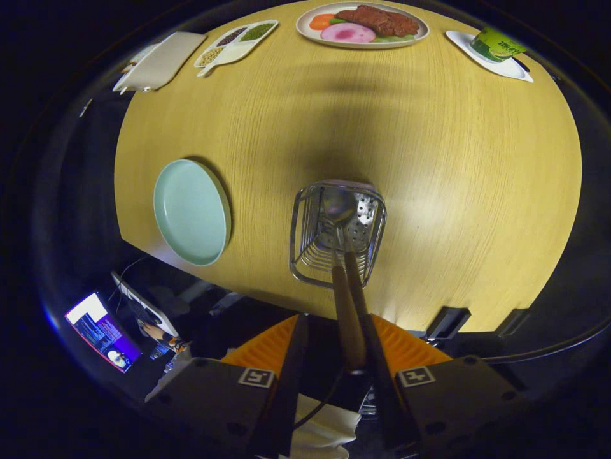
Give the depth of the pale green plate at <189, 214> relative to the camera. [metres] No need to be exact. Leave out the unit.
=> 0.35
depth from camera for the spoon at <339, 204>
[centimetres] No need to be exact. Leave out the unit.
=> 24
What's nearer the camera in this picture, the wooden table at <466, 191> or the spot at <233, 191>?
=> wooden table at <466, 191>
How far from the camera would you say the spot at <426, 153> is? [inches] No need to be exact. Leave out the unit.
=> 8
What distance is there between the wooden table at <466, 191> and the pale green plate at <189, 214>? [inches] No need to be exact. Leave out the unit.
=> 17
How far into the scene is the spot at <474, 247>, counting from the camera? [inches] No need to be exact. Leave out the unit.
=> 9
